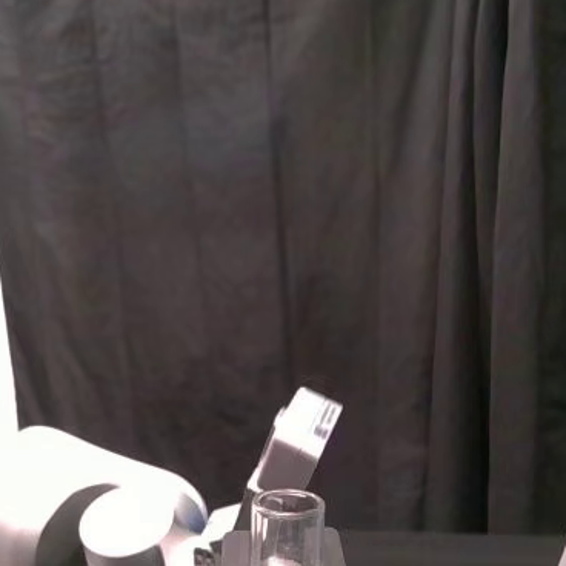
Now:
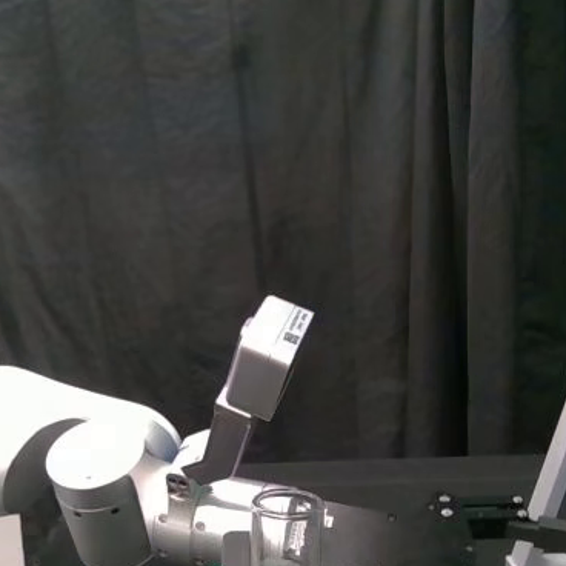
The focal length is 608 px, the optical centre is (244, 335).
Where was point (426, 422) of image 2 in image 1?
[447, 493]
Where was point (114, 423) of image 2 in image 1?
[145, 492]
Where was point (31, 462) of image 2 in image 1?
[64, 524]
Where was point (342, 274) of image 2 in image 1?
[367, 340]
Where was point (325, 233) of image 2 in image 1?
[352, 299]
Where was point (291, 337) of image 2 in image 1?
[321, 431]
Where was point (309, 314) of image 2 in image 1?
[338, 408]
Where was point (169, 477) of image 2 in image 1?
[197, 551]
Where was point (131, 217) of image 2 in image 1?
[164, 274]
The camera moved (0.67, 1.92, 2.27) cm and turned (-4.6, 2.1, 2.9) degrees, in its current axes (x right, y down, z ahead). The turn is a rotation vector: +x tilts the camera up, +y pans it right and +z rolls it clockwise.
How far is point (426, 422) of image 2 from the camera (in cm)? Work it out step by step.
Same point in image 1: (447, 493)
Lens distortion: small
Corrected for the turn = (447, 493) rotated by (4.6, -2.1, -2.9) degrees = (426, 431)
Shift in y = 431 − 422 = 9 px, too small to triangulate
Depth by eye ≈ 96.9 cm
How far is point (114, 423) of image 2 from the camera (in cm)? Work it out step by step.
Same point in image 1: (145, 492)
Lens distortion: small
Corrected for the turn = (145, 492) rotated by (4.6, -2.1, -2.9) degrees = (131, 447)
Shift in y = 447 − 423 = 24 px
Pixels from centre = 447 − 335 = 112 px
Depth = (focal length × move down − pixels from centre × move ahead) ÷ shift = (608 × 1.92 − 112 × 2.27) ÷ 24 = (1167.36 − 254.24) ÷ 24 = 913.12 ÷ 24 = 38.0 cm
